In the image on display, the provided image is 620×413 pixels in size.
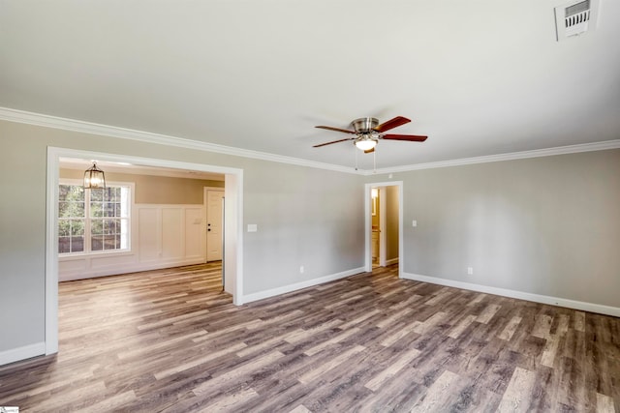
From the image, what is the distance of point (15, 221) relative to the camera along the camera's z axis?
2.77 meters

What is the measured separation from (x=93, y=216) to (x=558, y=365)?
8.50 meters

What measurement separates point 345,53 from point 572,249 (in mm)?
4847

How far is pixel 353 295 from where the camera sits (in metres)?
4.89

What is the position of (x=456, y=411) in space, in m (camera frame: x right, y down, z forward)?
(1.12, 1.57, 2.07)

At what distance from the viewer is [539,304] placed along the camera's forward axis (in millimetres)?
4406

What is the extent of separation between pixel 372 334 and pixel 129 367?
2657mm

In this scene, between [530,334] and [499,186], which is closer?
[530,334]

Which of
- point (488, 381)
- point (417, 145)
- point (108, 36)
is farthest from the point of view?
point (417, 145)

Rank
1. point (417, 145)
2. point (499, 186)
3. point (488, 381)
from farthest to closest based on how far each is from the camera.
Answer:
point (499, 186)
point (417, 145)
point (488, 381)

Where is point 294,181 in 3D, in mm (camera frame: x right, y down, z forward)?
(-290, -487, 5230)

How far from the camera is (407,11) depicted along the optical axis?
1.40m

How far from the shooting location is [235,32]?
5.11ft

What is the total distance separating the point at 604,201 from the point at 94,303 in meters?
8.10

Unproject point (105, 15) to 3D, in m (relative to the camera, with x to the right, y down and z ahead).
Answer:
(-1.07, -1.00, 1.42)

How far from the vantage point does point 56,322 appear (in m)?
2.95

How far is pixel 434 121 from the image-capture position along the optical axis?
3.02 meters

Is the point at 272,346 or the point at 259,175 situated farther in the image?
the point at 259,175

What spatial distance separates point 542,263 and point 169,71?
227 inches

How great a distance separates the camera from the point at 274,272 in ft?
16.1

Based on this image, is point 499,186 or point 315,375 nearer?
point 315,375

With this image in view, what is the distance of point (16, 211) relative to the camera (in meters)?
2.77

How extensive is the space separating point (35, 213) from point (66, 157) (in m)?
0.68
